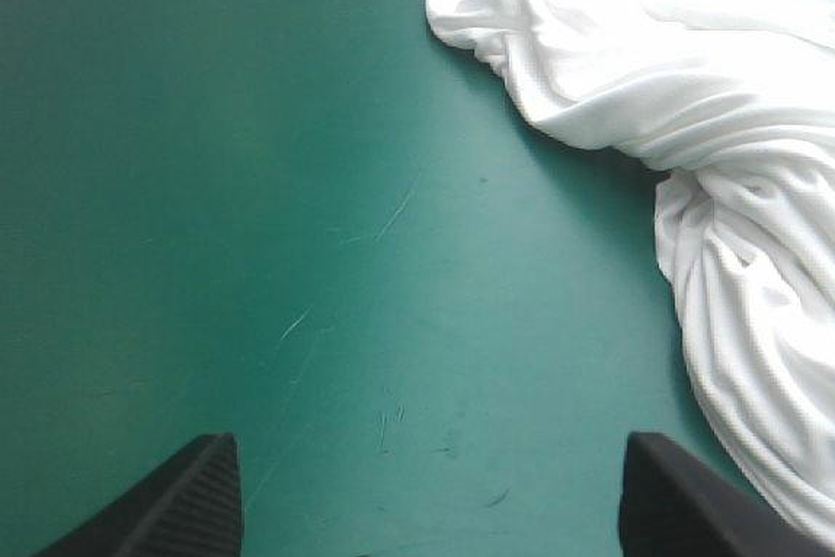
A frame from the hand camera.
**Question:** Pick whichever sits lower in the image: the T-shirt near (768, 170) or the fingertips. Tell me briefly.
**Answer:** The fingertips are lower in the image.

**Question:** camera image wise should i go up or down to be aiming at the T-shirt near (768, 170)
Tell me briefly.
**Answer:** Shift up.

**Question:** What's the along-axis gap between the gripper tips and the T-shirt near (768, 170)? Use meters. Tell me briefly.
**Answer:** I'd say 0.161 m.

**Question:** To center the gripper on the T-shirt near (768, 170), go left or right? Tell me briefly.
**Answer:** That's right.

